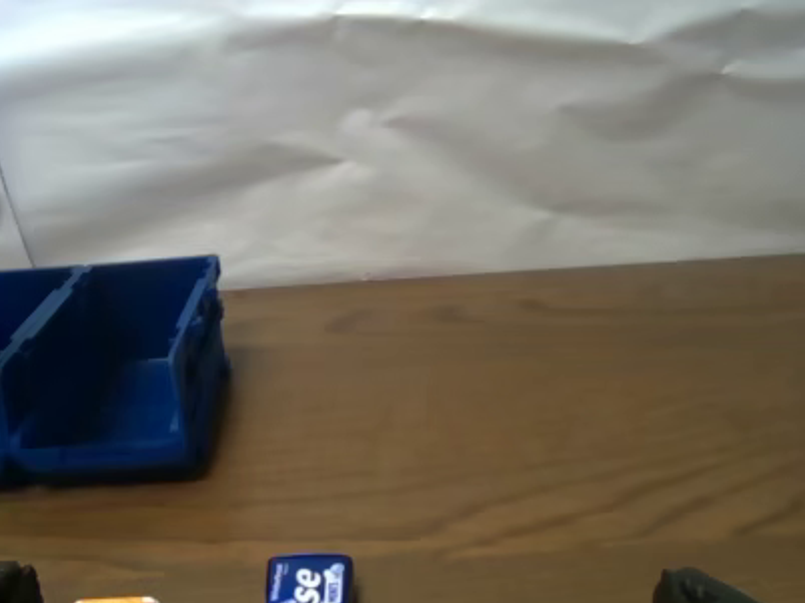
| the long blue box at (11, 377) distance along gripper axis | 22.7 cm. |
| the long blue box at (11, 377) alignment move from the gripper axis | Left: 18.7 cm, down: 9.6 cm. |
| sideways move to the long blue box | Left: 18.7 cm. |
